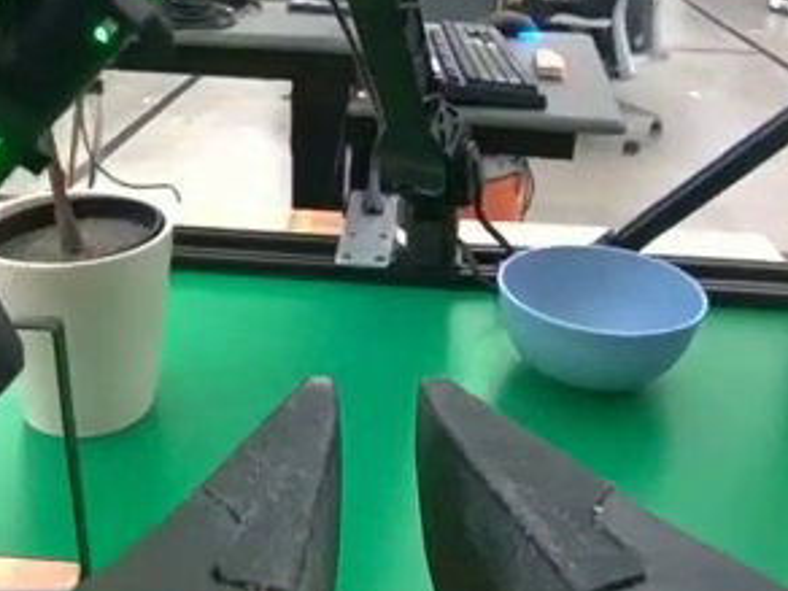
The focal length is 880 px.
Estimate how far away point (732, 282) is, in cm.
80.5
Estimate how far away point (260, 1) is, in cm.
143.4
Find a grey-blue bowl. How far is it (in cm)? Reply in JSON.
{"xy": [600, 306], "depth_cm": 71.3}
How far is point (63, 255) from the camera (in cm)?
57.5
